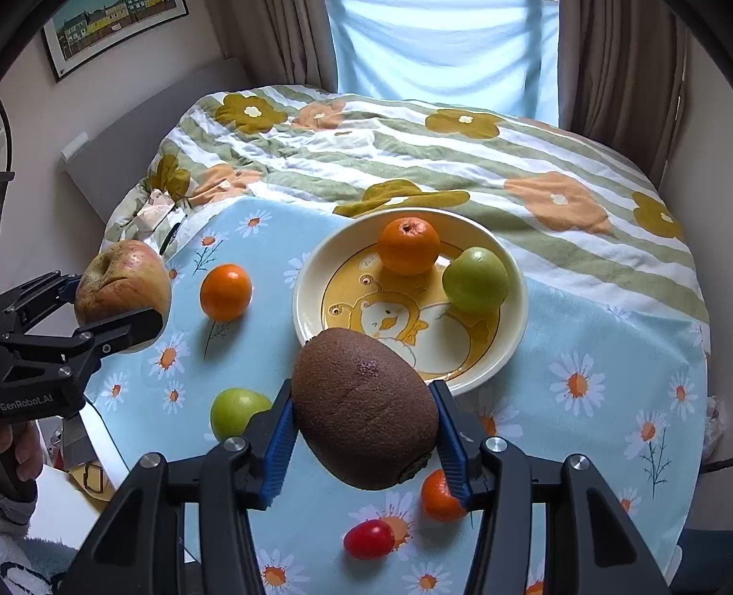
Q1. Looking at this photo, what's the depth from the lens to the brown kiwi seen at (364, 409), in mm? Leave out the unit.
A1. 87

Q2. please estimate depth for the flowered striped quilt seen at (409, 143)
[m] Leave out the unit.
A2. 0.818

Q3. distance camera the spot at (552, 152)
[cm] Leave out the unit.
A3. 72.0

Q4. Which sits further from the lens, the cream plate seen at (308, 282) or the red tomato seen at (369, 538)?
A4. cream plate

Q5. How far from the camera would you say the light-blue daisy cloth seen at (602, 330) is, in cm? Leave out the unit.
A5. 22.3

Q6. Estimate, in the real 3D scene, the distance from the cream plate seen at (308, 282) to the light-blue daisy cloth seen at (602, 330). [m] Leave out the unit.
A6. 0.293

